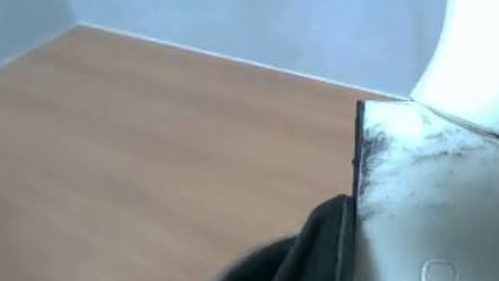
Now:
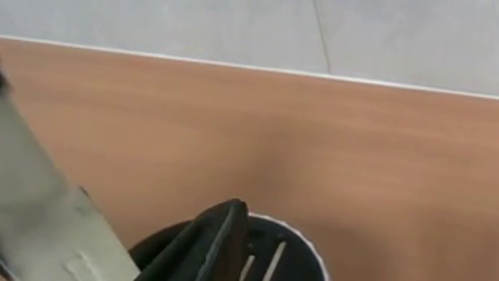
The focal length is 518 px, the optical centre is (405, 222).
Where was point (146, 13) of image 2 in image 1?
[255, 25]
